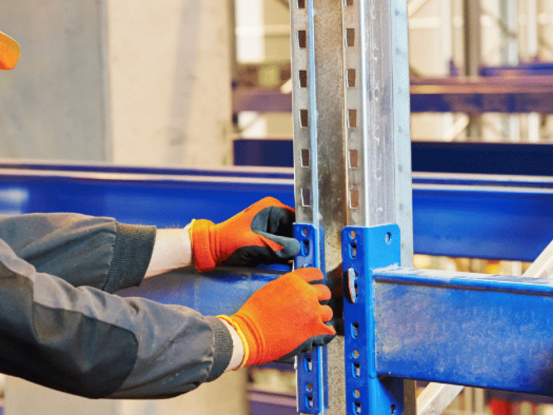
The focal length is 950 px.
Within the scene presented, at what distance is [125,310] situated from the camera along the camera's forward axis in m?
1.70

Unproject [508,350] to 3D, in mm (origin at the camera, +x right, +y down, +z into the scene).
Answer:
(421, 261, 1797)

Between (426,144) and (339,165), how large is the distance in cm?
268

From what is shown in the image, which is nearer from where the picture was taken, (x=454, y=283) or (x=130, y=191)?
(x=454, y=283)

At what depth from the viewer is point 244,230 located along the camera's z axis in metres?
2.15

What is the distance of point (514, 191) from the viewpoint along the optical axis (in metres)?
2.58

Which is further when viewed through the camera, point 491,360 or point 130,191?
point 130,191

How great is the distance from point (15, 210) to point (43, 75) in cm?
163

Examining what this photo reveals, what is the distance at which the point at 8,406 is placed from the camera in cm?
496

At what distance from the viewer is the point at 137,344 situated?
66.4 inches

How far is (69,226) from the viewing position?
2.22 m

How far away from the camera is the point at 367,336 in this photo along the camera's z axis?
6.40 feet

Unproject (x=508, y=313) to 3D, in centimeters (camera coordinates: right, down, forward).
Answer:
(42, 19, 179)

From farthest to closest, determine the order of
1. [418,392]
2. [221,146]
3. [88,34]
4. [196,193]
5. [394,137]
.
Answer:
1. [418,392]
2. [221,146]
3. [88,34]
4. [196,193]
5. [394,137]

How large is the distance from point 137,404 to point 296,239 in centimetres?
296

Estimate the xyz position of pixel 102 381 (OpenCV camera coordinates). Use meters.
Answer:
(-0.31, 0.31, 1.67)

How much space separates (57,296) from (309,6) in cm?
78

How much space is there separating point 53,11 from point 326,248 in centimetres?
300

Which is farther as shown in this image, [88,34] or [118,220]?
[88,34]

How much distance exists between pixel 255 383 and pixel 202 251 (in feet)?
25.6

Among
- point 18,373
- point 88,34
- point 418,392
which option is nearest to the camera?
point 18,373

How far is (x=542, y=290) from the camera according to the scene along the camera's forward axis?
1.75 metres

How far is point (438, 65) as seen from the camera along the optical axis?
17365 millimetres
